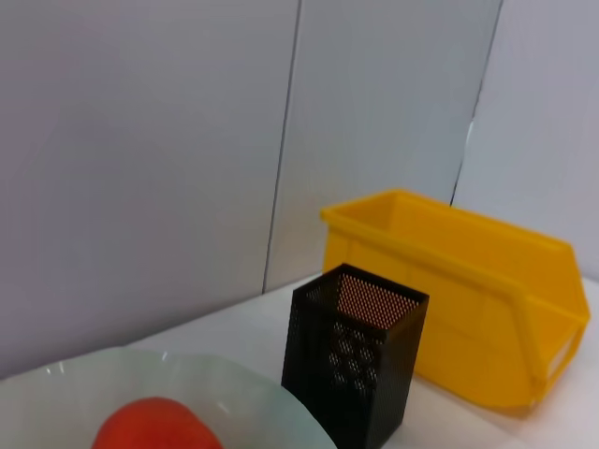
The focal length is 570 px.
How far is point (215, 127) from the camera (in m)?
0.486
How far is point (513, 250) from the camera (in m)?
0.542
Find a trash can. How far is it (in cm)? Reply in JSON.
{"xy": [468, 291], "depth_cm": 44.5}
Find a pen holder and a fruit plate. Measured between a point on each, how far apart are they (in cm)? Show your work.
Pen holder: pixel (356, 366), depth ≈ 36.4 cm
Fruit plate: pixel (244, 387), depth ≈ 37.7 cm
Difference across the image ≈ 7.4 cm
Depth difference = 37.7 − 36.4 = 1.3 cm
Straight-line distance = √(difference across the image² + depth difference²) = √(7.4² + 1.3²) = 7.5 cm
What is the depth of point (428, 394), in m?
0.479
